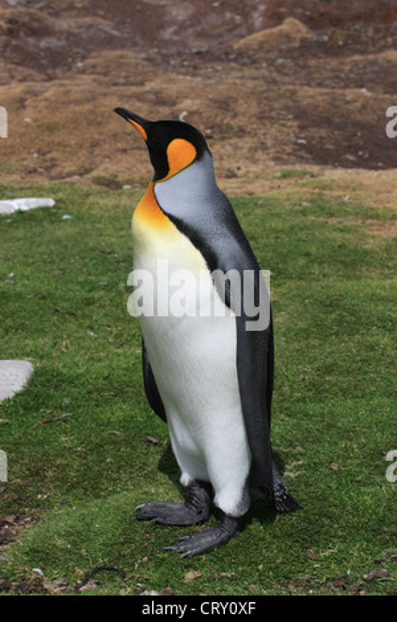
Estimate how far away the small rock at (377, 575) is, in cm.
281.6
